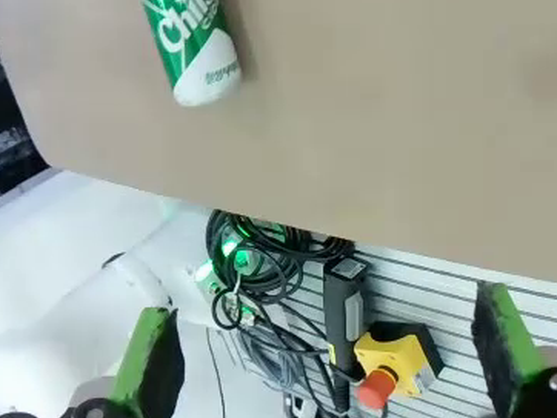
please estimate depth for the can at column 182, row 6
The depth is 0.348 metres.
Which is closer to the camera if you compare pixel column 457, row 206 and pixel column 14, row 265?
That would be pixel column 457, row 206.
Pixel column 150, row 358 or pixel column 237, row 49, farther from camera?
My answer is pixel column 237, row 49.
Check: pixel column 374, row 20 nearer than 0.1 metres to camera? Return a boolean.
false
